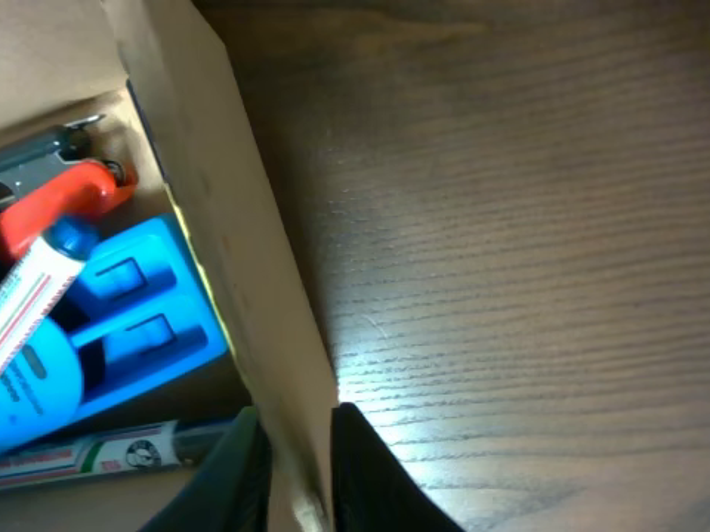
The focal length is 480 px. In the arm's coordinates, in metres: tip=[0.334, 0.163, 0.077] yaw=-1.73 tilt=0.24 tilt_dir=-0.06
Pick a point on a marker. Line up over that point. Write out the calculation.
Marker: pixel (42, 275)
Where the gripper would land: (297, 440)
Offset right in the picture ≈ -0.073 m
Offset up in the picture ≈ 0.024 m
Picture right, in the arm's axes = (cos(yaw), sin(yaw)) = (cos(-1.73), sin(-1.73)) = (-0.159, -0.987)
Picture up, in the arm's axes = (-sin(yaw), cos(yaw)) = (0.987, -0.159)
Move = offset right · picture right + offset up · picture up = -0.073 · (-0.159, -0.987) + 0.024 · (0.987, -0.159) = (0.035, 0.068) m
New position = tip + move = (0.334, 0.163) + (0.035, 0.068) = (0.369, 0.231) m
Distance to move = √(0.035² + 0.068²) = 0.076 m
Lined up already (within 0.02 m)? 0.076 ≥ 0.02, so no
